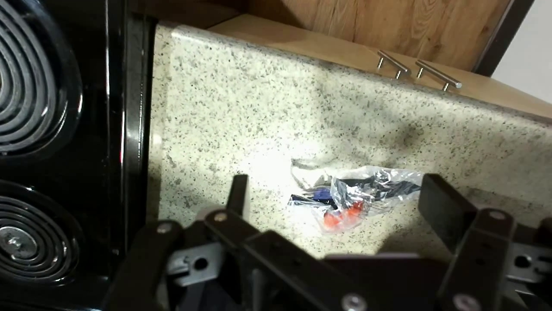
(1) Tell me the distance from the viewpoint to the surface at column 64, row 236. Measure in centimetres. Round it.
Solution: It's roughly 42 centimetres from the lens.
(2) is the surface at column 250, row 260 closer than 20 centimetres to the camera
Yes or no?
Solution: Yes
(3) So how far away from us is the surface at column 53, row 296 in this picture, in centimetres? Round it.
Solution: Its depth is about 50 centimetres.
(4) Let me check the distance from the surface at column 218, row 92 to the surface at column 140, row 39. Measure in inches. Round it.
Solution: I'd say 4 inches.
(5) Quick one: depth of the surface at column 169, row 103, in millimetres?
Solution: The surface at column 169, row 103 sits about 400 millimetres away.
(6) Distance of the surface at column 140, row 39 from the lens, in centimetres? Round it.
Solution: Depth: 34 centimetres.
